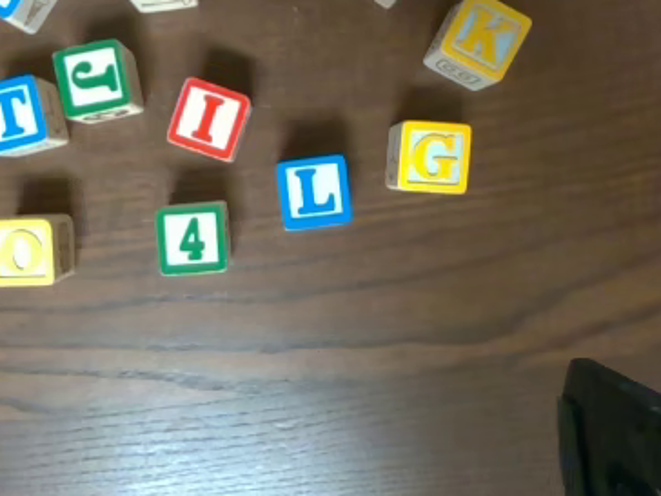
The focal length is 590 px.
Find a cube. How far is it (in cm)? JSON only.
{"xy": [483, 31], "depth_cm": 25.3}
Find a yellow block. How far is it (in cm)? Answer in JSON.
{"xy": [434, 142], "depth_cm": 25.7}
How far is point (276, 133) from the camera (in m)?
0.29
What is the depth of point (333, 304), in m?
0.29
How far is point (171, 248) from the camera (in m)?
0.26
